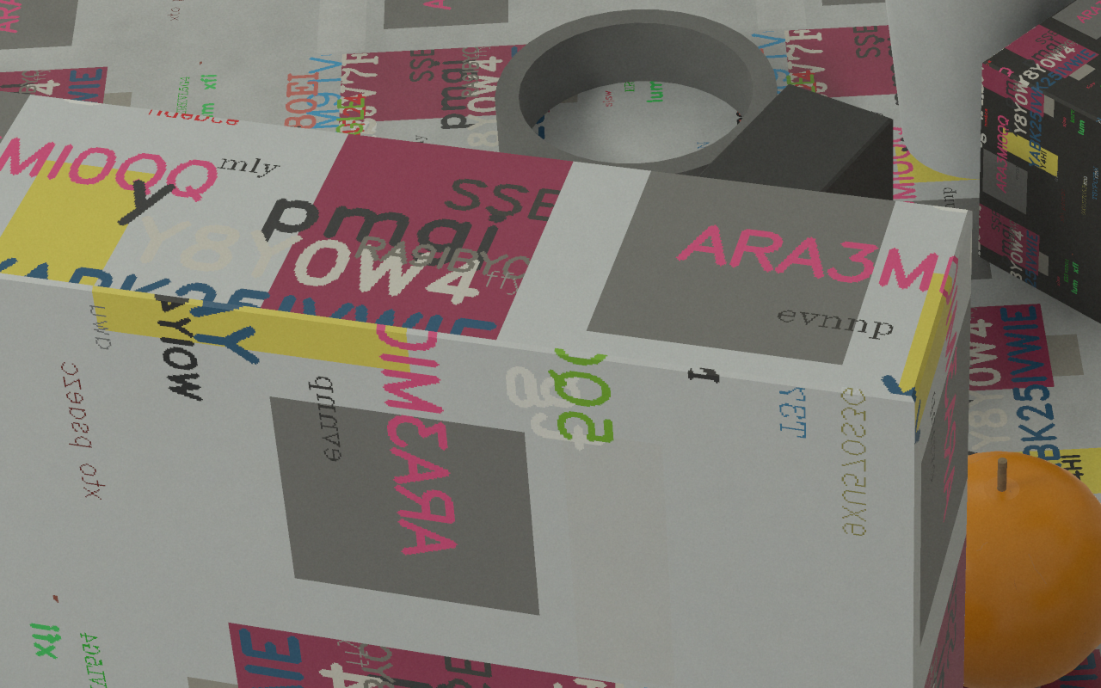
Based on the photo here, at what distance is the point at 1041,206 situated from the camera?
1.159 meters

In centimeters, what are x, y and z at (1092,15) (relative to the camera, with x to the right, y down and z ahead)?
(16.5, -10.0, 115.9)

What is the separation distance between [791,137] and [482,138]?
186mm

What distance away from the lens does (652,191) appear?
75.3 centimetres

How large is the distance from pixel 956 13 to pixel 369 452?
1.553 ft

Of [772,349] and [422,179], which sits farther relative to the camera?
[422,179]

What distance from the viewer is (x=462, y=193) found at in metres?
0.756

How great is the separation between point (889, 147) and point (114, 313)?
0.410m

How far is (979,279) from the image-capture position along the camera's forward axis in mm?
1187

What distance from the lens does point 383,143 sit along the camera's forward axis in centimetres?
77.0

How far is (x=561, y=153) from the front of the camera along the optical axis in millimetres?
1209

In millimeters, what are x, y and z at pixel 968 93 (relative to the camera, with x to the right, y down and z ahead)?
(132, -79, 1199)

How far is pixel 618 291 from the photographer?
730 mm

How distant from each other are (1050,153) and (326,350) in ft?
1.499

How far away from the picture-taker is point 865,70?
127.3cm

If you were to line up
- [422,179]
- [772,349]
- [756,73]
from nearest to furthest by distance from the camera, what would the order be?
[772,349]
[422,179]
[756,73]

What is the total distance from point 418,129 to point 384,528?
1.683 feet

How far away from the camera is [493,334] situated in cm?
72.2

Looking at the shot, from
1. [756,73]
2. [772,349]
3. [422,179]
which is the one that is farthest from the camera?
[756,73]

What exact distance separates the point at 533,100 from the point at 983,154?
16.5 centimetres

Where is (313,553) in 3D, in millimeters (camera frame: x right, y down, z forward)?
(-48, 42, 771)

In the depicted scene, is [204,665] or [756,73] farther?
[756,73]

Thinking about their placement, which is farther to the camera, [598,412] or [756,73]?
[756,73]
